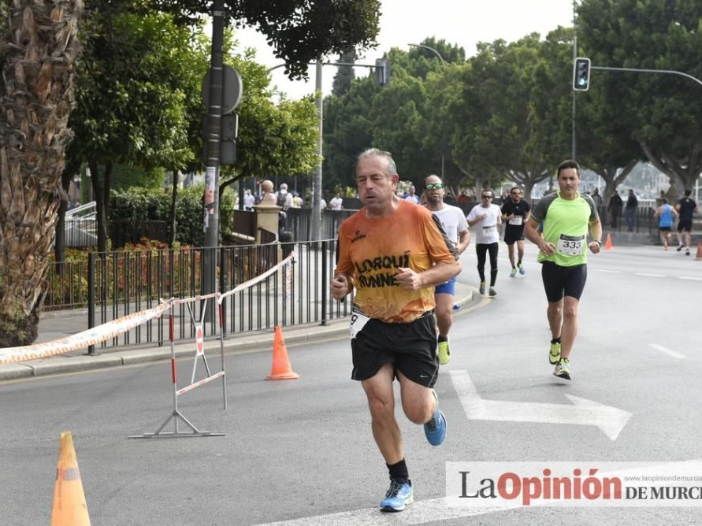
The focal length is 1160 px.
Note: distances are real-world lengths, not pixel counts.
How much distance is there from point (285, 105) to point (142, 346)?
13246 millimetres

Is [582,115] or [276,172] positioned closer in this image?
[276,172]

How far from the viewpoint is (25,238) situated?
11468 mm

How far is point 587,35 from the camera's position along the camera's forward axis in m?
49.6

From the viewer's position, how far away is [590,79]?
50.1 metres

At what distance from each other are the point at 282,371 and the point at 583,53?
1687 inches

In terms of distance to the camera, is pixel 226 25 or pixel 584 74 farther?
pixel 584 74

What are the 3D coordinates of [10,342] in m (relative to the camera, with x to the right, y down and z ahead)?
(-3.36, 0.78, 11.45)

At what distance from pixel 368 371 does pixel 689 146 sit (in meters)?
43.0

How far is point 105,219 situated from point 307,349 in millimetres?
6973

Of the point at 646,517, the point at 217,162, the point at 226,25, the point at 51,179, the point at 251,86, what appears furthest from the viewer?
the point at 251,86

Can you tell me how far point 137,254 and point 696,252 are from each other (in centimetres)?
2533

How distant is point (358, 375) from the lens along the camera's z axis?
567 cm

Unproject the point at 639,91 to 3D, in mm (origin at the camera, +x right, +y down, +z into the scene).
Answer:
(11458, -6809, 46184)

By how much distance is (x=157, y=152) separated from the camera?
17079mm

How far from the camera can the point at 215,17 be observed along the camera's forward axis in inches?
559

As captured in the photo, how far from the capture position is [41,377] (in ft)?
34.6

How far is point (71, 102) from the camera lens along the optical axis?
1167cm

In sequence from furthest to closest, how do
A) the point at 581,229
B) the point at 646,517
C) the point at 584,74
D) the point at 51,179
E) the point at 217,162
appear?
the point at 584,74
the point at 217,162
the point at 51,179
the point at 581,229
the point at 646,517

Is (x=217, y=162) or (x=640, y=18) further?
(x=640, y=18)

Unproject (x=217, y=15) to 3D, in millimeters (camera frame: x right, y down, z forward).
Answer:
(-1629, -3032, 14195)

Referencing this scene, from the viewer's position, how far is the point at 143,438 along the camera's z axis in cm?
754

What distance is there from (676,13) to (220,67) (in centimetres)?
3618
